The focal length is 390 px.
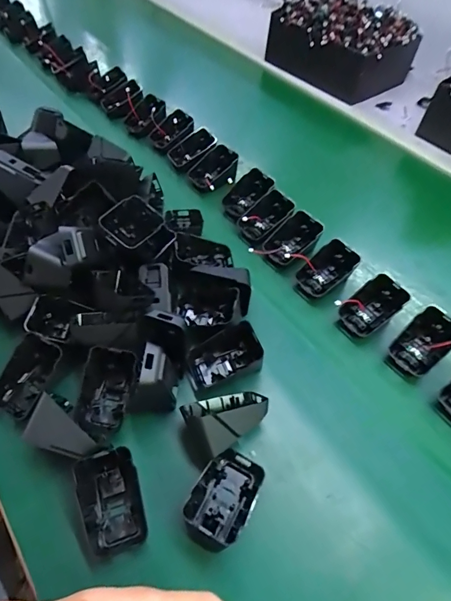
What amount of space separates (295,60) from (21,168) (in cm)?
52.6

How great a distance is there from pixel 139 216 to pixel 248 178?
0.587ft

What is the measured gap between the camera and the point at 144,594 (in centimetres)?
22.7

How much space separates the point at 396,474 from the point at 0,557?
0.400 meters

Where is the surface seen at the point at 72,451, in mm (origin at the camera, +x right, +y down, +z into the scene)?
(-117, 115, 296)

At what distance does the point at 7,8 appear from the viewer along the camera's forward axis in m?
0.833

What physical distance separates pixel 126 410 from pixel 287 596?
0.187 metres

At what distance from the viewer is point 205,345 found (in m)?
0.369

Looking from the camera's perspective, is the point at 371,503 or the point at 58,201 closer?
the point at 371,503

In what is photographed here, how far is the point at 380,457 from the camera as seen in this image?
1.077ft

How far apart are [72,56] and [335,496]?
2.677ft

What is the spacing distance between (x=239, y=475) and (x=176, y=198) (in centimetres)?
38.0

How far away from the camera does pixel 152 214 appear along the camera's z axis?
408mm

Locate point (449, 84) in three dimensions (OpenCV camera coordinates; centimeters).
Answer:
(34.1, -32.9, 58.9)

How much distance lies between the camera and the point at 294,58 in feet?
2.301

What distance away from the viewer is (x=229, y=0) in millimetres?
1237

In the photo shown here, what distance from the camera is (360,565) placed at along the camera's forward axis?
0.287 m

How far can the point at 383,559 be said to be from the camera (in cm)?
28.7

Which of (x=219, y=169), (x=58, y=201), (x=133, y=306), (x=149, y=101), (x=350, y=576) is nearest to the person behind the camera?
(x=350, y=576)

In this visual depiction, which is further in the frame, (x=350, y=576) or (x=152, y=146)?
(x=152, y=146)

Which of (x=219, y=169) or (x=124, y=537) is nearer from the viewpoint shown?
(x=124, y=537)

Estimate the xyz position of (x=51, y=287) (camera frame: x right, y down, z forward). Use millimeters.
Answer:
(-169, -12, 375)

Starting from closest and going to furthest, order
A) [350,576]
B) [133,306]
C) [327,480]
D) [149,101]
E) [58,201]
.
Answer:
[350,576], [327,480], [133,306], [58,201], [149,101]
